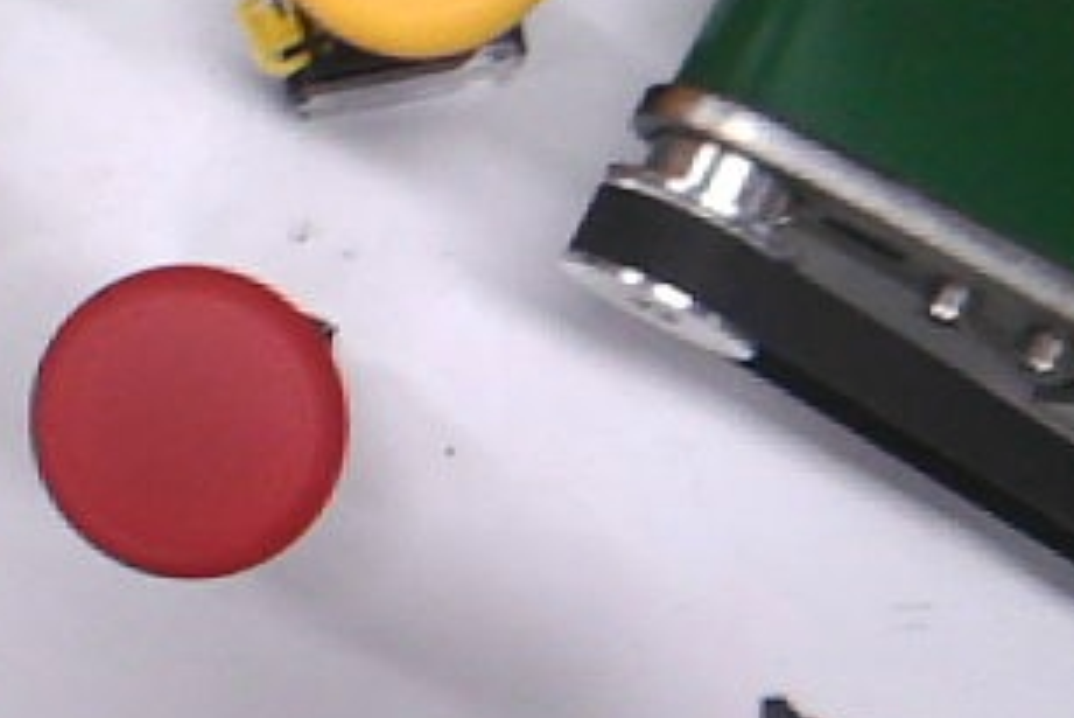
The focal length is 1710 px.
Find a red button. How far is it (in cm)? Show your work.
Pixel: (194, 422)
Edge pixels: (29, 422), (348, 422)
Size in pixels = 348 - 29 = 319 px
Real size ≈ 3.8 cm
Depth = focal length * real size / size in pixels = 1710 * 3.8 / 319 = 20.4 cm
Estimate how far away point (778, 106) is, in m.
0.21
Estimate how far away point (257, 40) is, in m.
0.24
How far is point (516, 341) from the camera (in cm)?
28.1
